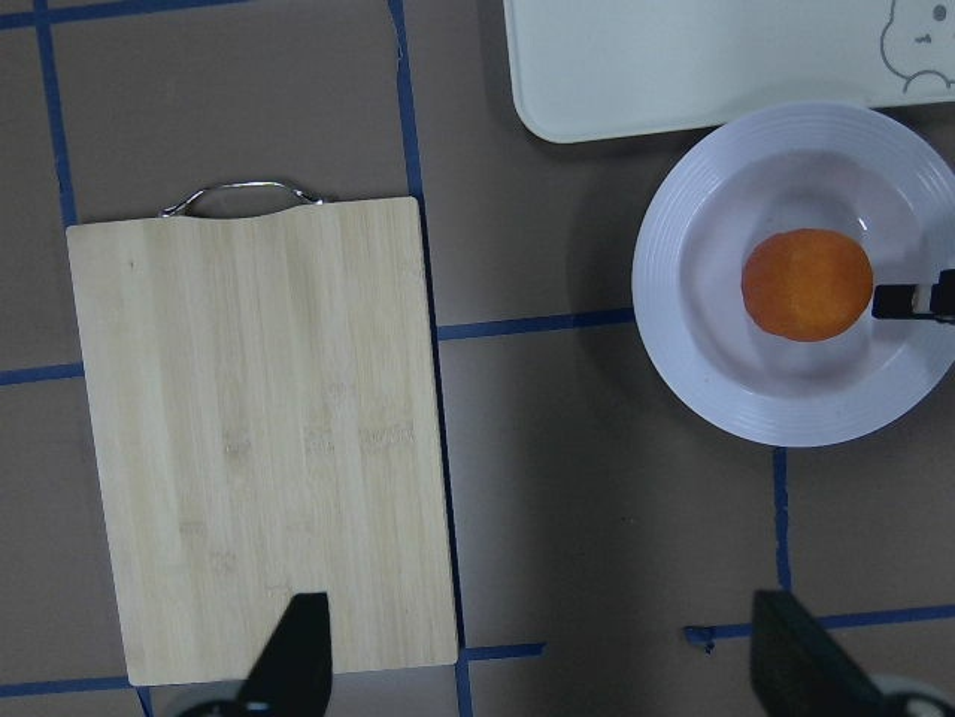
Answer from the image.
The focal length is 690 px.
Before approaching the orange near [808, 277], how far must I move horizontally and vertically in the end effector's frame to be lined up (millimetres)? right: 179 millimetres, then up: 78 millimetres
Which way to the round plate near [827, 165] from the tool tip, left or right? right
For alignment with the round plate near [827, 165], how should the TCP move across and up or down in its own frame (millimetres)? right: 210 millimetres, then up: 151 millimetres
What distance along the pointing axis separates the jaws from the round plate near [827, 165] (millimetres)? 311 millimetres
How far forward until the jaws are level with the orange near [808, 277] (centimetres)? 26.2 centimetres
